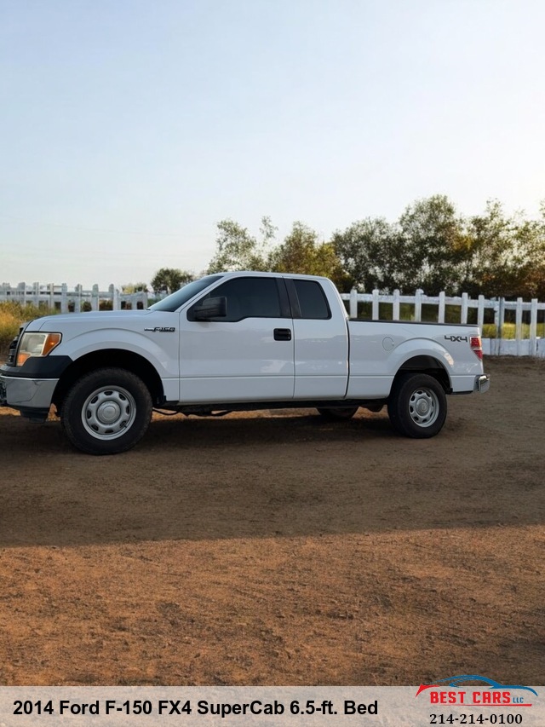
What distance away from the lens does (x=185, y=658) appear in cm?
374

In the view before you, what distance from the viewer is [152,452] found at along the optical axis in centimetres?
905

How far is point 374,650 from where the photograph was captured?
388 cm

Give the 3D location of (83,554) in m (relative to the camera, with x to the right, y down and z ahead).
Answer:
(-1.27, 1.28, 5.40)

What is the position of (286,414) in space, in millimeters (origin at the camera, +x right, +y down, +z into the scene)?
(219, 798, 12609)

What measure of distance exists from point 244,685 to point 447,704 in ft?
2.82

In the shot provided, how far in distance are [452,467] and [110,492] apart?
3.65m

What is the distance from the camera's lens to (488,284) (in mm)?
51125

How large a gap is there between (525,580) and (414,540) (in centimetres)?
100

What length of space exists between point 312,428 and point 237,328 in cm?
265

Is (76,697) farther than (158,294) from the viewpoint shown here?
No

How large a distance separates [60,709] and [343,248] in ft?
184

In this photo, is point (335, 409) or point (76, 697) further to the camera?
point (335, 409)

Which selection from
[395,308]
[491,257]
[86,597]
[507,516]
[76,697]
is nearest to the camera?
[76,697]

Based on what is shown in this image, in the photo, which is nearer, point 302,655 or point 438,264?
point 302,655

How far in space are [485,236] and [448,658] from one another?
49897mm

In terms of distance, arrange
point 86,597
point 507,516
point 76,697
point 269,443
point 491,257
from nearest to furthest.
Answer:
point 76,697 < point 86,597 < point 507,516 < point 269,443 < point 491,257

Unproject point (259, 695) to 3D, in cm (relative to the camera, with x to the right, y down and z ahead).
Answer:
(-6, 140, 340)

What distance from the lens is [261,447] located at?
31.9ft

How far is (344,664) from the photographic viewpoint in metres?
3.71

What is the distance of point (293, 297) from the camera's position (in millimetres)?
9695

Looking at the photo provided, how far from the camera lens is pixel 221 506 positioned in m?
6.81

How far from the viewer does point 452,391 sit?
1070cm
